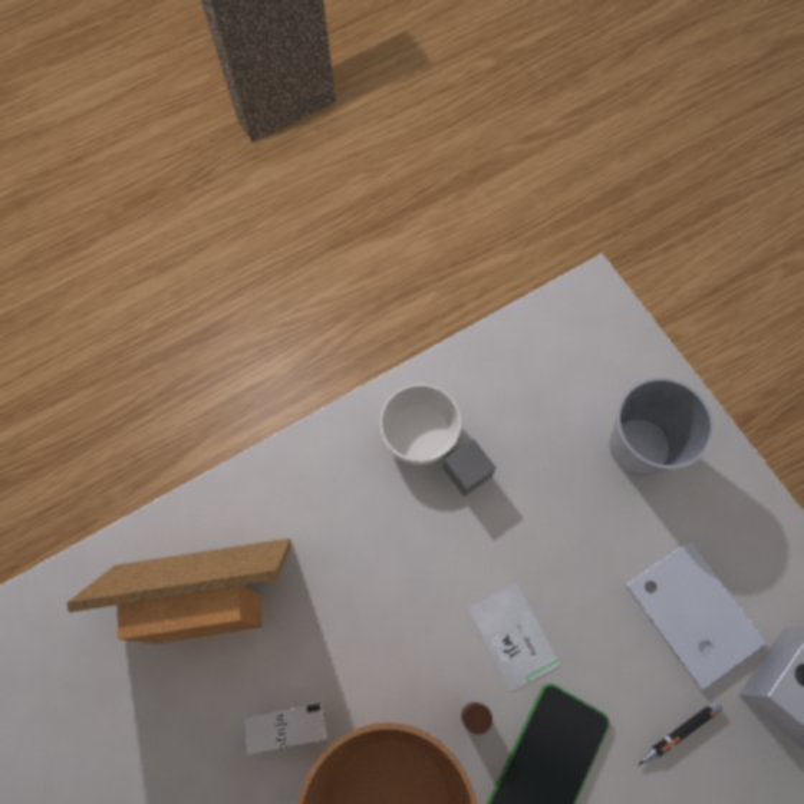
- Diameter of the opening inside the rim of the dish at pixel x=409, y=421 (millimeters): 79
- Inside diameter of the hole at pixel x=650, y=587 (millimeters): 13
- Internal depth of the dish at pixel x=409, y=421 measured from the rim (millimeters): 33
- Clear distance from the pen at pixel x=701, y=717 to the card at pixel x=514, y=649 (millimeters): 107
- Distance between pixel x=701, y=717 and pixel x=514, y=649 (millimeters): 179
